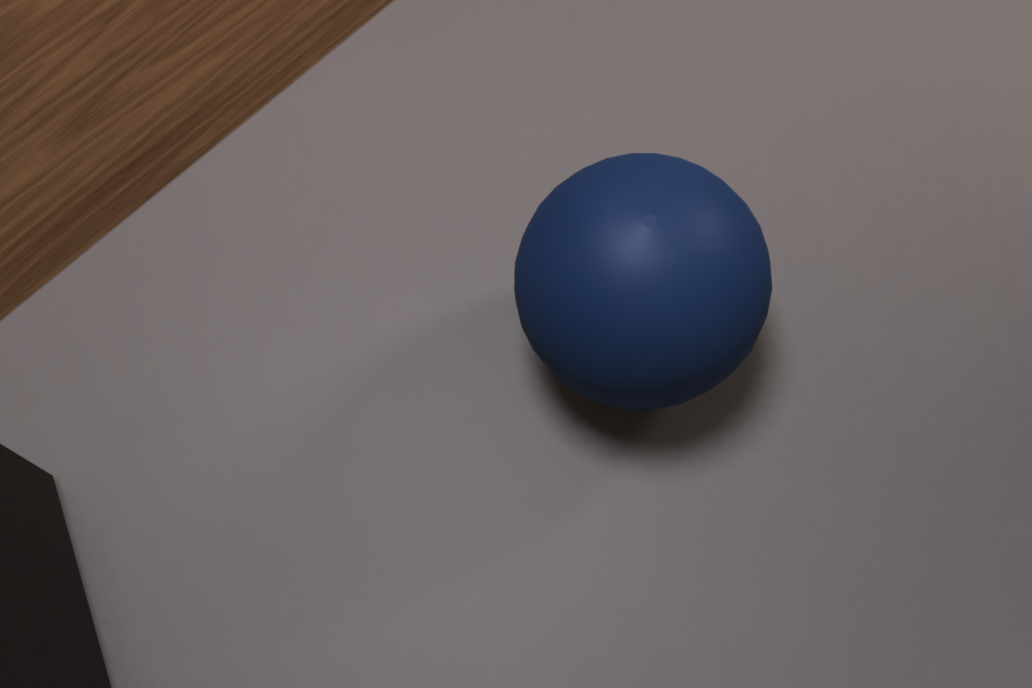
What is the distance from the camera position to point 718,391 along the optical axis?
1.025 feet

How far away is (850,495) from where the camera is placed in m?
0.299

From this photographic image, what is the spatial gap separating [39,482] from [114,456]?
0.022m

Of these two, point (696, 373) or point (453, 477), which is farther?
point (453, 477)

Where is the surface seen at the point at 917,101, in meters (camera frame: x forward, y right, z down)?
(0.345, 0.125, -0.076)

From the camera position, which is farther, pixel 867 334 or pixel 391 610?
pixel 867 334

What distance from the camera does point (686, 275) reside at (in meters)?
0.257

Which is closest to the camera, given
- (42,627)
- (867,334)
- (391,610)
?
(42,627)

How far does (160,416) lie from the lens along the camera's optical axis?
31.8cm

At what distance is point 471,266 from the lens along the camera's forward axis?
33.1cm

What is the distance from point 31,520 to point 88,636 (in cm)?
3.4

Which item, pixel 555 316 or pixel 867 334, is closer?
pixel 555 316

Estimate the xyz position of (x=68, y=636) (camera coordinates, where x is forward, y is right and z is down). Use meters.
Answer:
(0.274, -0.111, 0.073)

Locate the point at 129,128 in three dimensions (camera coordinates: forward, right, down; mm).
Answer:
(681, -238, -133)

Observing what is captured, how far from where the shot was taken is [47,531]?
289 millimetres

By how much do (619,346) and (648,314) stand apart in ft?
0.035

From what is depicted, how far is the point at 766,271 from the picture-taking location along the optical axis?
27.4 cm

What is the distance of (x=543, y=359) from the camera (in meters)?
0.284

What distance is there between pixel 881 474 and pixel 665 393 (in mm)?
73

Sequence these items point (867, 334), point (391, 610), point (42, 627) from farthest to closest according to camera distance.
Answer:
point (867, 334) → point (391, 610) → point (42, 627)

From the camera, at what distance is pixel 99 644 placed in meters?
0.295

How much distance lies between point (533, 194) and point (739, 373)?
0.083 metres
